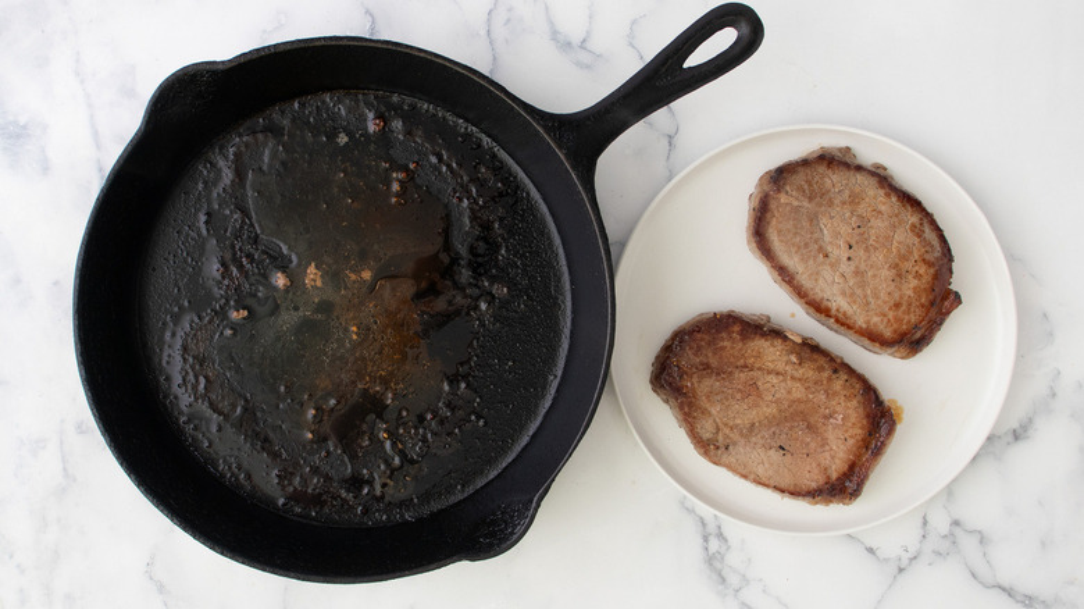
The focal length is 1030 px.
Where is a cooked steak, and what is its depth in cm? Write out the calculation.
Pixel: (773, 406)
Edge pixels: (664, 345), (876, 462)
Size in the image = √((876 - 664)² + (462 - 345)²) = 242 px
True size ≈ 14.5 cm
Depth = focal length × true size / size in the image = 1030 × 14.5 / 242 = 61.7 cm
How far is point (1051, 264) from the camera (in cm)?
63.9
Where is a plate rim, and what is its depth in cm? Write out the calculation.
Pixel: (992, 264)
Edge pixels: (634, 228), (1006, 395)
Size in the image = √((1006 - 634)² + (395 - 228)²) = 408 px
True size ≈ 24.4 cm
Depth = focal length × true size / size in the image = 1030 × 24.4 / 408 = 61.6 cm
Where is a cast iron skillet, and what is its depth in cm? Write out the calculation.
Pixel: (503, 143)
Edge pixels: (103, 433), (759, 43)
Size in the image = √((759 - 103)² + (433 - 43)²) = 763 px
True size ≈ 44.0 cm
Depth = focal length × true size / size in the image = 1030 × 44.0 / 763 = 59.4 cm
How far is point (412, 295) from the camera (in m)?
0.595
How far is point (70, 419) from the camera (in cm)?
64.0
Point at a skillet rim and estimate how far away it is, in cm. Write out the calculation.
Pixel: (499, 487)
Edge pixels: (116, 166), (574, 445)
Size in the image = √((574 - 116)² + (445 - 166)²) = 536 px
True size ≈ 30.4 cm
Depth = focal length × true size / size in the image = 1030 × 30.4 / 536 = 58.4 cm
